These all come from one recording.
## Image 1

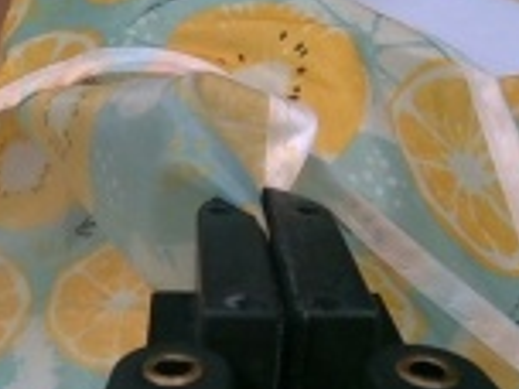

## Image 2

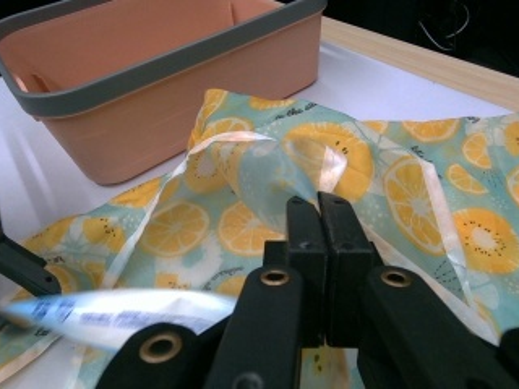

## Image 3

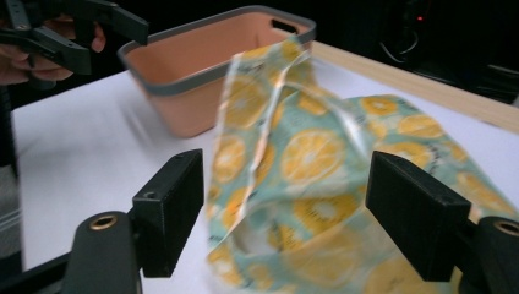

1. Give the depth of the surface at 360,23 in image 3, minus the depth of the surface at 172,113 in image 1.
1231 mm.
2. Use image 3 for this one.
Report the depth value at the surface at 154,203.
About 64 mm.
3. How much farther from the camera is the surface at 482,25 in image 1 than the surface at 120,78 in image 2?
120 mm.
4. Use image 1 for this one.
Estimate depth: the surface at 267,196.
About 116 mm.
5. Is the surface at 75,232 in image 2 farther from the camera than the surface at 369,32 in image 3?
No.
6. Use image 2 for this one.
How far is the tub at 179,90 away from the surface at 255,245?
About 135 mm.
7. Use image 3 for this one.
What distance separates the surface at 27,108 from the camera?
About 498 mm.
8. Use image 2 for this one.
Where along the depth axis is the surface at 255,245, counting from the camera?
About 226 mm.
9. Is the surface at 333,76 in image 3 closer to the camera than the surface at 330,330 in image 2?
No.
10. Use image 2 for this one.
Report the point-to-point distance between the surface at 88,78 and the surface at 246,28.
About 203 mm.
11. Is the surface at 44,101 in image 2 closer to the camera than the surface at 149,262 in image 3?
No.
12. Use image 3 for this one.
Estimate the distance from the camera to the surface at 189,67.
About 487 mm.
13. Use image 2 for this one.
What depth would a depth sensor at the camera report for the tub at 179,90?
About 272 mm.
